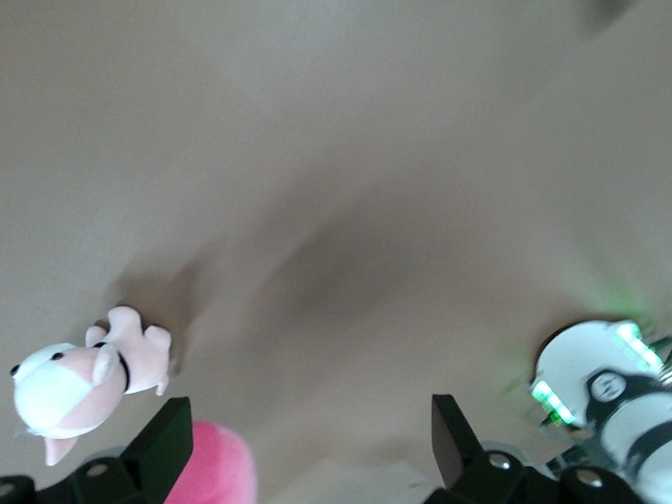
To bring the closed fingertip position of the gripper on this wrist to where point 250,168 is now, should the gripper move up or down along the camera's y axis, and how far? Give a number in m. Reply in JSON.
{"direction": "up", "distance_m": 0.166}

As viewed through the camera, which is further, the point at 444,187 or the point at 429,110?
the point at 444,187

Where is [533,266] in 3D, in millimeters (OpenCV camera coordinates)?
(290, 19, 599)

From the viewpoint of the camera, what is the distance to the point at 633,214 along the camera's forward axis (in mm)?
575

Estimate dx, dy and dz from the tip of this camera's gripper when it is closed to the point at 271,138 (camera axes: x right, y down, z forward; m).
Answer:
(-0.071, -0.201, 0.332)

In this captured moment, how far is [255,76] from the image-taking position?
465 mm

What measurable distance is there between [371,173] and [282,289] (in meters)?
0.206

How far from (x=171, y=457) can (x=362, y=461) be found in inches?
27.55

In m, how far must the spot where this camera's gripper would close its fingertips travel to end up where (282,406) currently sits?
0.558

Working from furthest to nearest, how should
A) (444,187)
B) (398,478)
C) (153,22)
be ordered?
(398,478) > (444,187) > (153,22)

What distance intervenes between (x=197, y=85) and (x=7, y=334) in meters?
0.457

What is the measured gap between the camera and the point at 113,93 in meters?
0.462

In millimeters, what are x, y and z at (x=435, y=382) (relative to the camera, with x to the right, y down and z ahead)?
(162, 217, 680)

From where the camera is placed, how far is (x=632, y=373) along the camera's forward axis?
0.554 metres

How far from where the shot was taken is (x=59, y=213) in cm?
51.4

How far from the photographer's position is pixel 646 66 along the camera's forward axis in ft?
1.612

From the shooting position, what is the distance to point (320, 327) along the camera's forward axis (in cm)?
61.7

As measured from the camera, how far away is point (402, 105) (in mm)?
491

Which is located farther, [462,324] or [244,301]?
[462,324]

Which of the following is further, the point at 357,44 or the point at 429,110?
the point at 429,110

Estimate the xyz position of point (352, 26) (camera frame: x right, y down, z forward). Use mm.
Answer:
(15, -254, 451)

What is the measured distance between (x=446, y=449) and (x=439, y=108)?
44.8 centimetres

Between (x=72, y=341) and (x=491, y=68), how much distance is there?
683mm

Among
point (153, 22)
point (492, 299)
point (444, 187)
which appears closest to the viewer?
point (153, 22)

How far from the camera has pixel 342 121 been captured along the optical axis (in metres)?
0.493

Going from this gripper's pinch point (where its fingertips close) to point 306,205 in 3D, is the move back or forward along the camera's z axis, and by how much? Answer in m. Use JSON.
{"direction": "forward", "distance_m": 0.371}

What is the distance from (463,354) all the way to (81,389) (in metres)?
0.532
